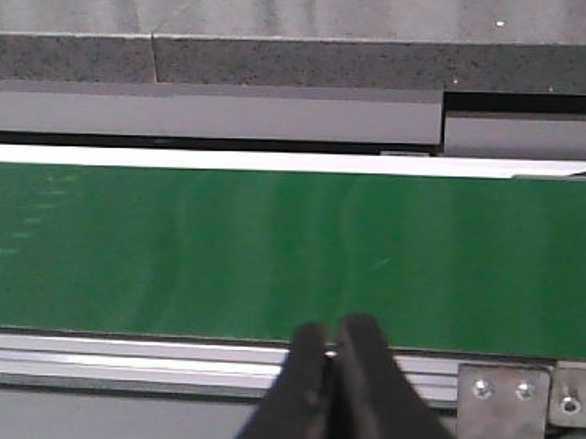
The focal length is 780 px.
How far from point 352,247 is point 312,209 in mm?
41

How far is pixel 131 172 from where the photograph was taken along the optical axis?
441mm

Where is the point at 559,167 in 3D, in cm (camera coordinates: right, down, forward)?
(20.2, -3.9, 58.6)

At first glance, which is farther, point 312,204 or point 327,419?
point 312,204

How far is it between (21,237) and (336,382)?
0.319 m

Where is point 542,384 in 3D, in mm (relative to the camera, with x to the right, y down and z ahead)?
(92, 61, 292)

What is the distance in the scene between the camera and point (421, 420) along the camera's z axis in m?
0.085

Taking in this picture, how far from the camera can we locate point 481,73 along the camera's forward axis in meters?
0.559

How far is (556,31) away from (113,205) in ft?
1.168

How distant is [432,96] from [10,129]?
1.138 feet

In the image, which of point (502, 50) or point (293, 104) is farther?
point (293, 104)

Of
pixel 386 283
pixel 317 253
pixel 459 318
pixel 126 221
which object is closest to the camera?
pixel 459 318

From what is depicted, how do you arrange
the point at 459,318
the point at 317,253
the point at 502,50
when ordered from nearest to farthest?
the point at 459,318, the point at 317,253, the point at 502,50

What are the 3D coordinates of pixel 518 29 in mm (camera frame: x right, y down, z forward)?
(170, -143, 577)

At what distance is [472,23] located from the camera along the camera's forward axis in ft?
1.950

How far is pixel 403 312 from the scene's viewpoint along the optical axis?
0.321 metres

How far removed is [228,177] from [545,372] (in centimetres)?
20.6

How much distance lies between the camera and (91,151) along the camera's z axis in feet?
2.089

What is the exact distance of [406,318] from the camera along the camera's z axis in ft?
1.039

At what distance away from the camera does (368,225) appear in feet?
1.254

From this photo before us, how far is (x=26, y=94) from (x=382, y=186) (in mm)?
353

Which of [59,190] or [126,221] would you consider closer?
[126,221]

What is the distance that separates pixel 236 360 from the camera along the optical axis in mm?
311
